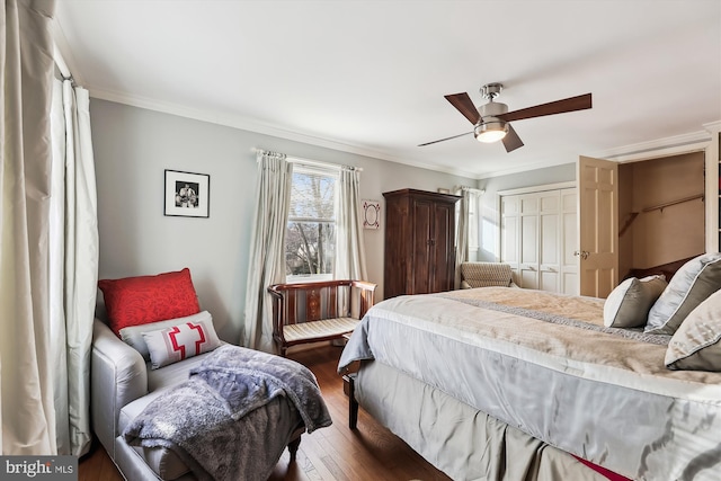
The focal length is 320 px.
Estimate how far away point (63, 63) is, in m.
1.921
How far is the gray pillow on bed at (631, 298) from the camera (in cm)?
151.9
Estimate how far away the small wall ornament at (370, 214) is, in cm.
423.4
